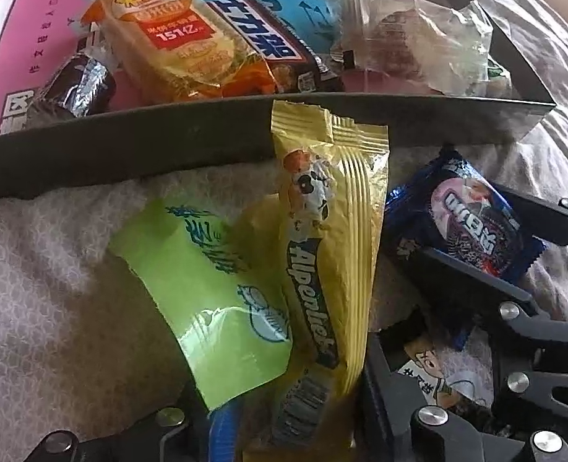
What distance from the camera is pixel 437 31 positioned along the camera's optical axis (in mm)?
132

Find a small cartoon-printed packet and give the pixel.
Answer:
(427, 373)

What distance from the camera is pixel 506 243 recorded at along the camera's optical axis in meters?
0.146

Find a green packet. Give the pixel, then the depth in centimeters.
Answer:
[215, 305], 8.9 centimeters

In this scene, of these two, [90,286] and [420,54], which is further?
[420,54]

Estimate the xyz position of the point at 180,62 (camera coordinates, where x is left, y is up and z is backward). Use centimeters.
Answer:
(3.9, 6.2, -12.8)

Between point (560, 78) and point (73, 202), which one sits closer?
point (73, 202)

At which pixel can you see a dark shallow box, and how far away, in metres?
[97, 143], 0.111 metres

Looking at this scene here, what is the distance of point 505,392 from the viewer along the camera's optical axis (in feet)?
0.294

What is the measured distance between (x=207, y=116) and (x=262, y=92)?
1.20 inches

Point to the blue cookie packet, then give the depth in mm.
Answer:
[468, 225], 144 mm

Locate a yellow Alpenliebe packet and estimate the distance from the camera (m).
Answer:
[331, 256], 0.096 m

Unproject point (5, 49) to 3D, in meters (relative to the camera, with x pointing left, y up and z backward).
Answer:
(0.146, 0.095, -0.143)

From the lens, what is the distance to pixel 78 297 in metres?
0.107

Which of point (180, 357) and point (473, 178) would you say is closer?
point (180, 357)

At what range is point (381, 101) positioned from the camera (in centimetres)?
13.6

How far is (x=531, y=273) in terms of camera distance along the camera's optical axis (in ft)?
0.525

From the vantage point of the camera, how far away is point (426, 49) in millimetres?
135

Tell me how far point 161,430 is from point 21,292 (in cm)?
6.8

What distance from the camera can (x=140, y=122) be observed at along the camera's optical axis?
110 millimetres

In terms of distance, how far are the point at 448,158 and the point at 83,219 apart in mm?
151

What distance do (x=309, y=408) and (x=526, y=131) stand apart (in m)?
0.203
